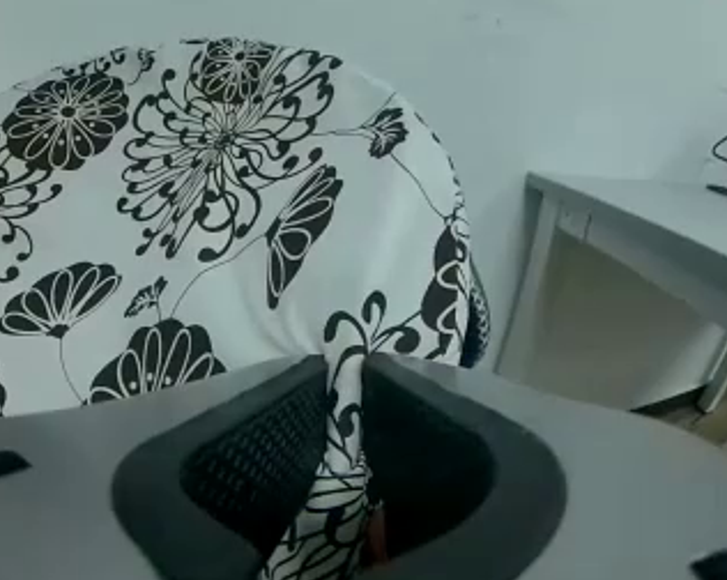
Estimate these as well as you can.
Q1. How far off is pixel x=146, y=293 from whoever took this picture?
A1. 0.151 metres

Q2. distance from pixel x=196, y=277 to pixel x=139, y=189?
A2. 0.066 metres

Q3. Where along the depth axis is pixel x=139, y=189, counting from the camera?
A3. 0.160 metres

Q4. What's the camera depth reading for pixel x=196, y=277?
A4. 0.145 metres

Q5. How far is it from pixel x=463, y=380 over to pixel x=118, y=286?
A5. 0.159 metres

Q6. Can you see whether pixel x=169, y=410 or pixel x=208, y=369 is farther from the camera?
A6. pixel x=208, y=369

